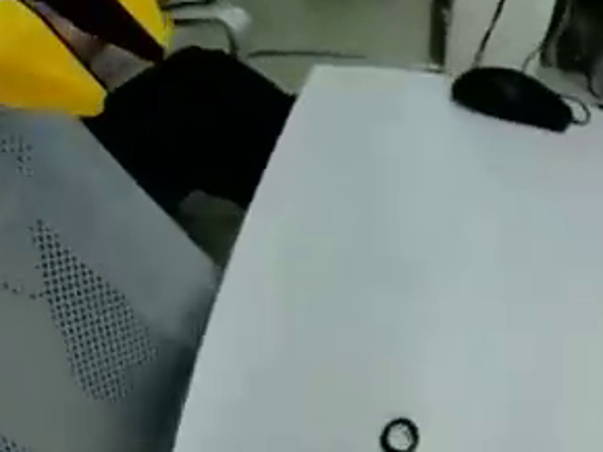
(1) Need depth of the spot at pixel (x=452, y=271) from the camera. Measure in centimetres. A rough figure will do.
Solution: I'd estimate 25 centimetres.
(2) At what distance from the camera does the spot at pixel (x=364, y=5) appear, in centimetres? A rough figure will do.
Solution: It's about 284 centimetres away.
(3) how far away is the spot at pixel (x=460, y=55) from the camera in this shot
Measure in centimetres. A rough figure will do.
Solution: 191 centimetres from the camera.
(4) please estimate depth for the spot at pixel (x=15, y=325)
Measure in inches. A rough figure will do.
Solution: About 6 inches from the camera.
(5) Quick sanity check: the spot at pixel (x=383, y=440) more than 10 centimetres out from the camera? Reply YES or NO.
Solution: YES
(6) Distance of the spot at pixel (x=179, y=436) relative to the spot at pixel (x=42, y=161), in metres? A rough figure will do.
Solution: approx 0.15 metres
